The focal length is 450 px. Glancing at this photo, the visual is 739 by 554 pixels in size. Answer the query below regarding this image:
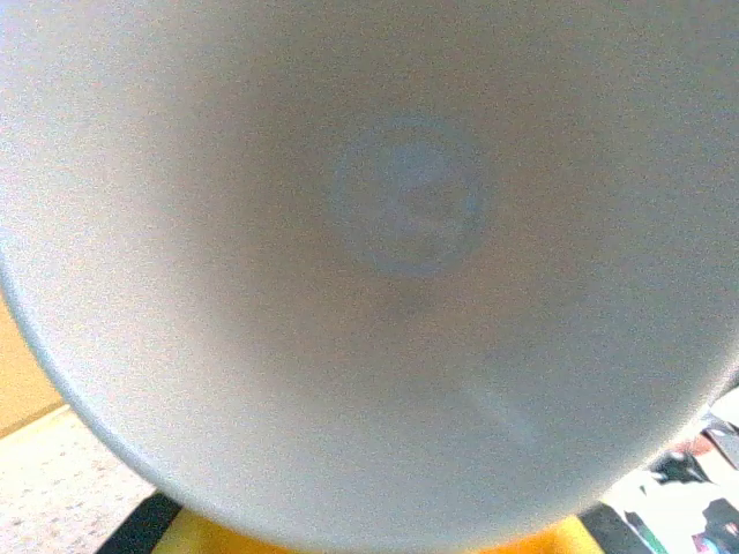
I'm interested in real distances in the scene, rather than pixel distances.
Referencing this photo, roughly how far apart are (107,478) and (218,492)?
1.108 ft

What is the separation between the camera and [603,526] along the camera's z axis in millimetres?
53

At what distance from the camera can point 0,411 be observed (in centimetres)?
29.4

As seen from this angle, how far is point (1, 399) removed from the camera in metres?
0.298

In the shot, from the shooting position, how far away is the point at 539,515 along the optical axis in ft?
0.157

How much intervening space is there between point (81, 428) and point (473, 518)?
0.361 metres

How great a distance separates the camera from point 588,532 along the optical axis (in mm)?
52

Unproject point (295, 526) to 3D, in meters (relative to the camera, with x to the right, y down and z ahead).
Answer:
(-0.009, 0.029, 0.051)

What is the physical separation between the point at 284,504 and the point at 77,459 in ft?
1.110

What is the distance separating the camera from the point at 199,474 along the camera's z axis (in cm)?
5.3

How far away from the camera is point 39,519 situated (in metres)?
0.279

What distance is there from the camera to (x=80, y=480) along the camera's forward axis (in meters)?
0.305

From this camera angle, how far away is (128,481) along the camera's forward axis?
1.072 ft

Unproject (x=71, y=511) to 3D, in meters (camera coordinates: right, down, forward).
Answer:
(-0.196, 0.155, 0.292)

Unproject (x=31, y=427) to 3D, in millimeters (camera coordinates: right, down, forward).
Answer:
(-229, 102, 301)
